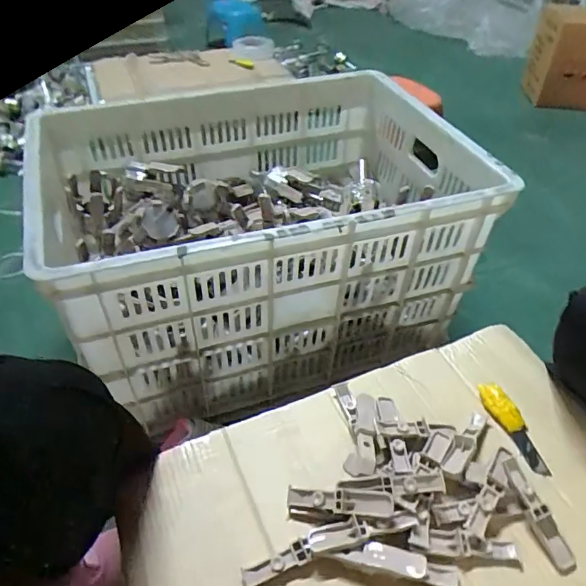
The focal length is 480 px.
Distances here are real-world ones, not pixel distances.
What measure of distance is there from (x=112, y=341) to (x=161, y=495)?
23.9 centimetres

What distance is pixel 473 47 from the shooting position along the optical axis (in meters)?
2.114

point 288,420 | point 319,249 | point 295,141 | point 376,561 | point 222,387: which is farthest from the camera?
point 295,141

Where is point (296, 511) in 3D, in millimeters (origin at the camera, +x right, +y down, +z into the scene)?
(3, 209, 457)

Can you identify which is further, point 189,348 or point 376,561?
point 189,348

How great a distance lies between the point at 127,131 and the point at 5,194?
622 mm

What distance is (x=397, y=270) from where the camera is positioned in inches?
29.42

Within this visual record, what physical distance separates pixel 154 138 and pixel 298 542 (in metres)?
0.752

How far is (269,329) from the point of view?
28.89 inches

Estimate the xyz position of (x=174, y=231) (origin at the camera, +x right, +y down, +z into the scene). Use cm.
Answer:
(-19.8, -10.3, 79.8)

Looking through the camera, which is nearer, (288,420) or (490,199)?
(288,420)

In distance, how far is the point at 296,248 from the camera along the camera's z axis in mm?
625

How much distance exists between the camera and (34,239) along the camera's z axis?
0.583 metres

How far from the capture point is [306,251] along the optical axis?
64.1cm

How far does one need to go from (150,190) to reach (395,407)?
0.591 m

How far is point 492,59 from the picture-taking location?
2140 mm

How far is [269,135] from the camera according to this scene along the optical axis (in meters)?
1.004

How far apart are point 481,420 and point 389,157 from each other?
668 mm

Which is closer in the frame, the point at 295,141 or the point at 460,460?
the point at 460,460

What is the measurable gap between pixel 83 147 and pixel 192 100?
22.8 cm

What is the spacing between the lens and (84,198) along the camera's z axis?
0.869m

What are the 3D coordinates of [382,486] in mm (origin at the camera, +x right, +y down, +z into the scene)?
(84, 181, 447)

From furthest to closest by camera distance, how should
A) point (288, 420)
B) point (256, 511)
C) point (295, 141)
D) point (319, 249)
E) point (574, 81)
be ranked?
point (574, 81), point (295, 141), point (319, 249), point (288, 420), point (256, 511)
